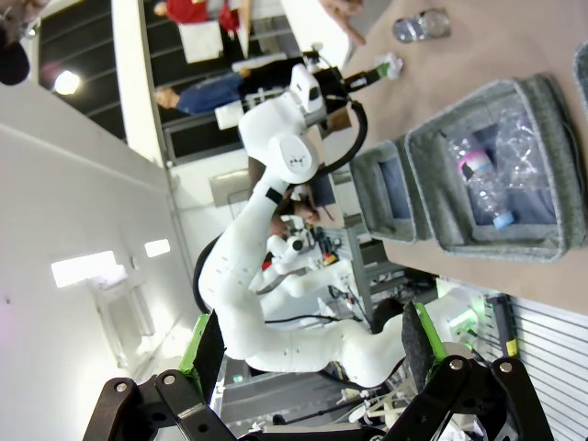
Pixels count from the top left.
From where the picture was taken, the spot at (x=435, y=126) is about 511 mm away.
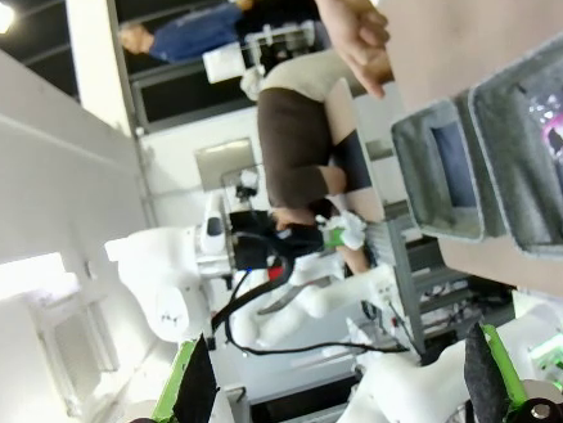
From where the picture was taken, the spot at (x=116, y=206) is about 4676 mm away.
